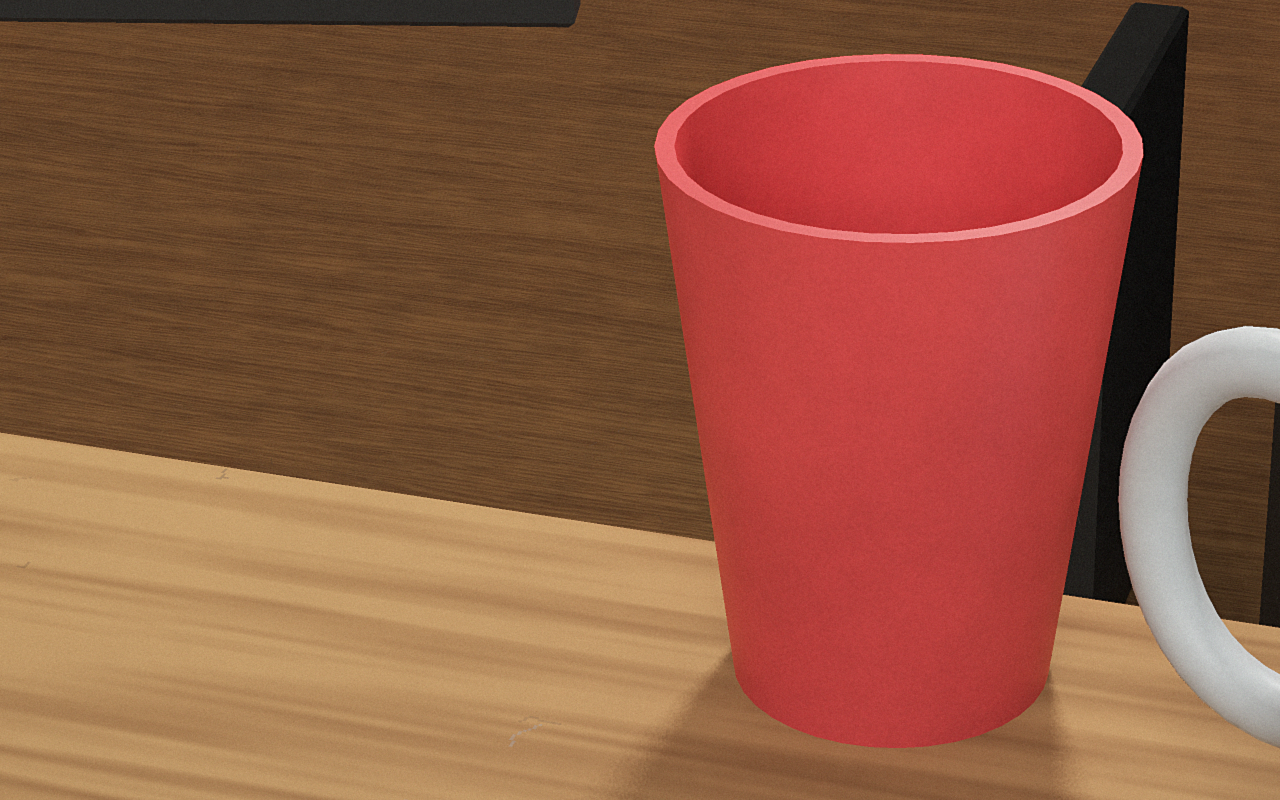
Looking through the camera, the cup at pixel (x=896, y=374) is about 0.48 m away.
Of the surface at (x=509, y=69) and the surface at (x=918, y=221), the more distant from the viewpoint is the surface at (x=509, y=69).
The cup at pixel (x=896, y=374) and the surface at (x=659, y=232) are 2.26 m apart.
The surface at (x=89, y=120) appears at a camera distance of 2.99 m.
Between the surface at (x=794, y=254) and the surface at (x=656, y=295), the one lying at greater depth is the surface at (x=656, y=295).
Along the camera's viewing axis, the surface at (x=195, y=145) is 2.93 m out.
